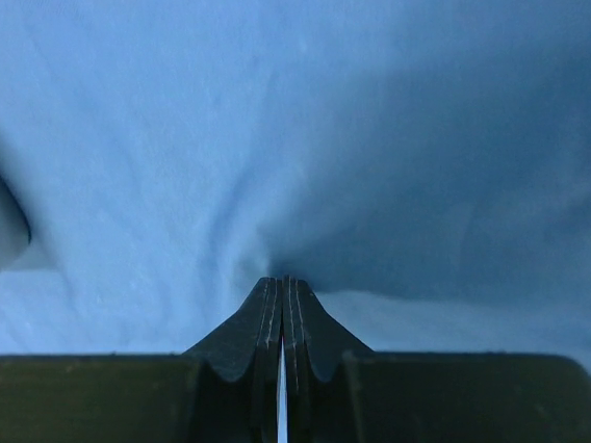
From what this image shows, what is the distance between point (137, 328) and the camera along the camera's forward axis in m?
0.20

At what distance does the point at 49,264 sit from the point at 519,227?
0.650 feet

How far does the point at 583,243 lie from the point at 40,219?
0.20 m

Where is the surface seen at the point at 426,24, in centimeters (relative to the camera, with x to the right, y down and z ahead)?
(3.1, -4.7, 9.9)

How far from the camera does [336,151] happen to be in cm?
12.2

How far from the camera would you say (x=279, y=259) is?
15.0cm

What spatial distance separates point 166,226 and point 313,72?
82 millimetres

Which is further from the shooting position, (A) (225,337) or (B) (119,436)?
(A) (225,337)

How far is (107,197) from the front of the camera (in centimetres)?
15.6

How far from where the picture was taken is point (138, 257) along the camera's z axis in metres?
0.17

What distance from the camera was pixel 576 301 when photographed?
0.13 m

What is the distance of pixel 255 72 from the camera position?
0.12 metres

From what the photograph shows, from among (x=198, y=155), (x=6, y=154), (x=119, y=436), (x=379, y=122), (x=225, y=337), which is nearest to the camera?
(x=119, y=436)

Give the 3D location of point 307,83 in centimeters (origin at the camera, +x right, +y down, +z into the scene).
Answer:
(0.3, -3.8, 11.4)

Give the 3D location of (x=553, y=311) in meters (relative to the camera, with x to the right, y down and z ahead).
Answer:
(0.082, 0.029, 0.131)

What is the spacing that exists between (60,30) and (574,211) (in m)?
0.16

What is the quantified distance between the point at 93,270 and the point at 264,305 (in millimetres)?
114

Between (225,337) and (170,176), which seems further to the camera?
(170,176)

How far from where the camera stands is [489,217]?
12.0cm

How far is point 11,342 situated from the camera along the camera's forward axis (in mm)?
252

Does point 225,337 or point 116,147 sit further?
point 116,147

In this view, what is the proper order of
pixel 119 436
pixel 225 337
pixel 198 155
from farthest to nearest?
pixel 198 155, pixel 225 337, pixel 119 436

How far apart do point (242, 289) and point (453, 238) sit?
8.2cm
